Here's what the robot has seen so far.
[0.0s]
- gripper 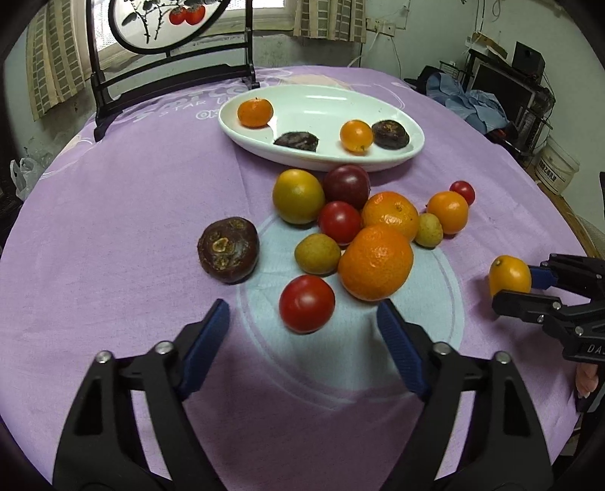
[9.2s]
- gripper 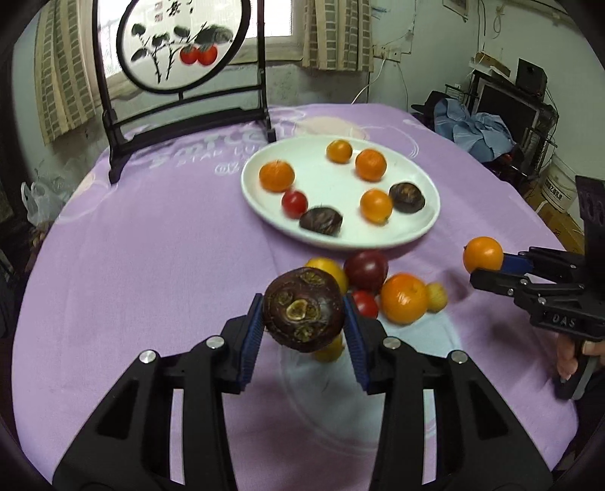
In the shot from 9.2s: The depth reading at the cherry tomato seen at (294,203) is 0.238 metres.
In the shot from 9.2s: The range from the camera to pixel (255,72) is 0.833 metres.
